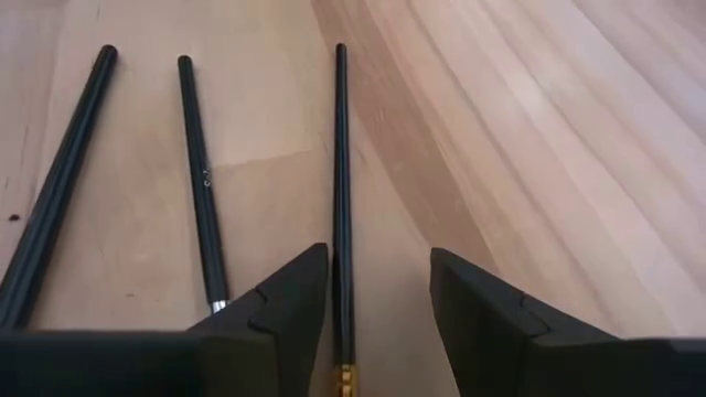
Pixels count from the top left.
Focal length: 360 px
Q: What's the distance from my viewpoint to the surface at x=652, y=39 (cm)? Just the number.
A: 15.8
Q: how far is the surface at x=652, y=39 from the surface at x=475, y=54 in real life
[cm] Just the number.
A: 8.6
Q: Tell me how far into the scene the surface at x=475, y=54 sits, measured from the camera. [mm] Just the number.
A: 143
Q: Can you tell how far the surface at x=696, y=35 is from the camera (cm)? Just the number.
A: 16.1
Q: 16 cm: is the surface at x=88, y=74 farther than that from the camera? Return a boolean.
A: false
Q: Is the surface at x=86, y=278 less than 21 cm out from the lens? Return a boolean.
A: true
